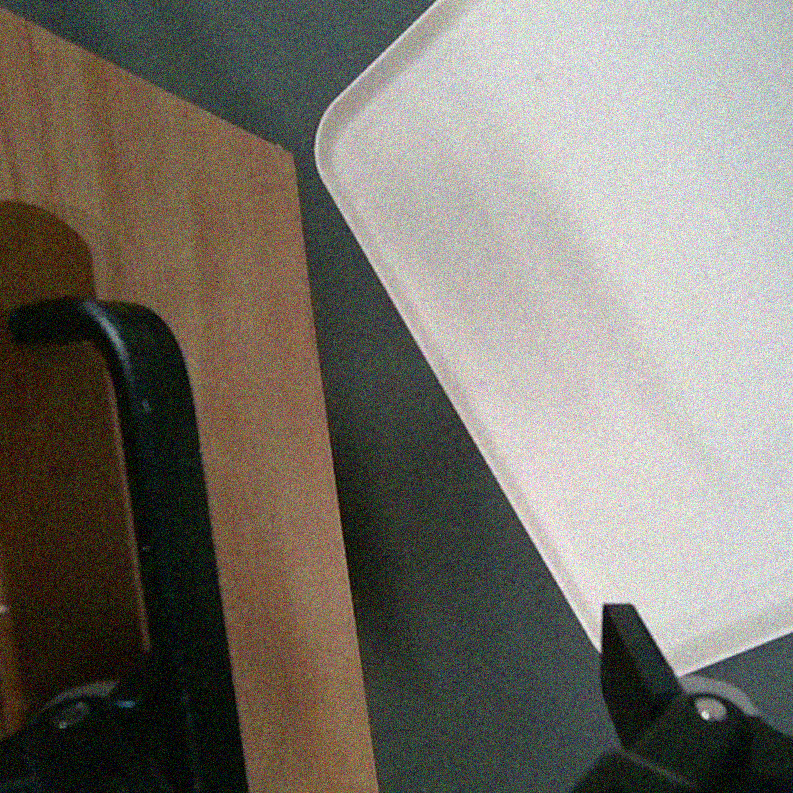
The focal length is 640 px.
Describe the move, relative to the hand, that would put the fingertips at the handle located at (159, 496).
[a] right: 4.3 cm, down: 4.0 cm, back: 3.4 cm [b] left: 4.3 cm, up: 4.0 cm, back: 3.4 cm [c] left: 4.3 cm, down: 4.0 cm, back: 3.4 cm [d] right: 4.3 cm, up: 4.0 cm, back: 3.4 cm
b
